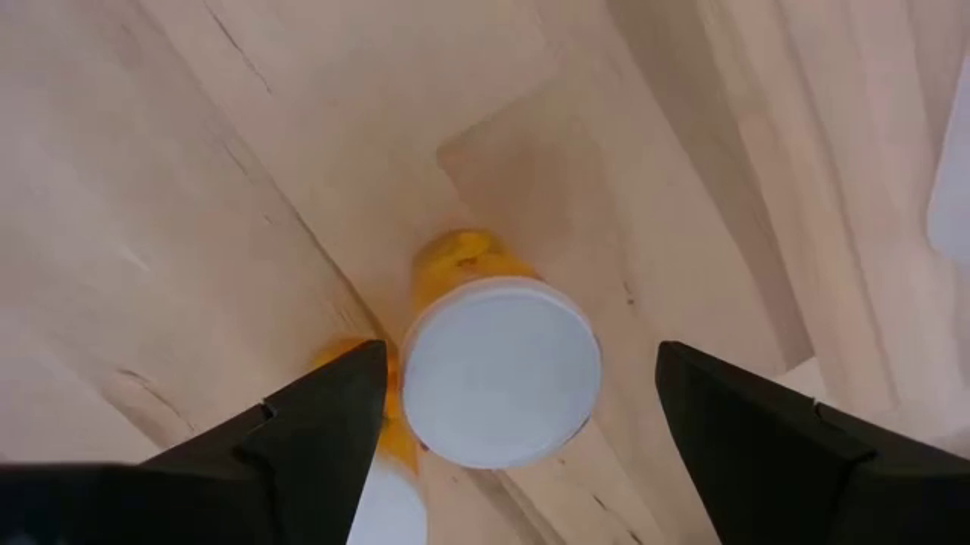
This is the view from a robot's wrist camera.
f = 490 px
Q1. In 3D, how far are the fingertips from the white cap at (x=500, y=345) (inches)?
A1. 0.4 in

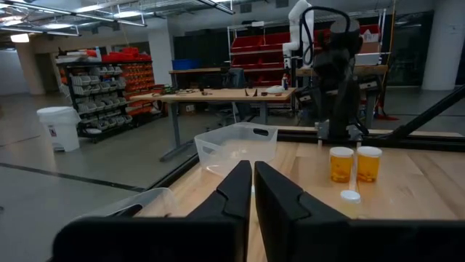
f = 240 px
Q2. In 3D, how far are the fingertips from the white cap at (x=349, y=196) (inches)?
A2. 16.3 in

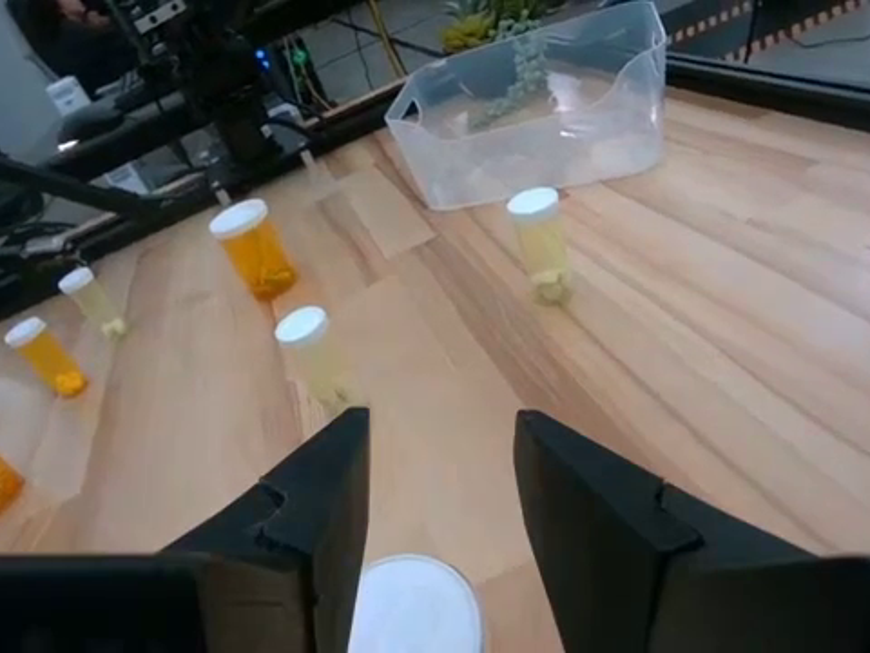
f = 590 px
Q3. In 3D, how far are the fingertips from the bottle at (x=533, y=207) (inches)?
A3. 8.4 in

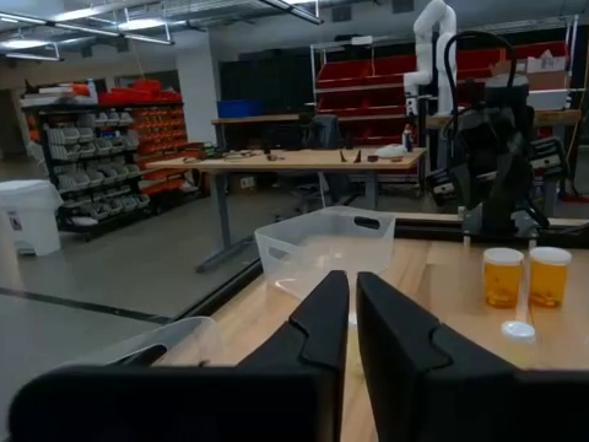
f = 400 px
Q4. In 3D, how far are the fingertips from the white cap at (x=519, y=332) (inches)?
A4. 16.2 in

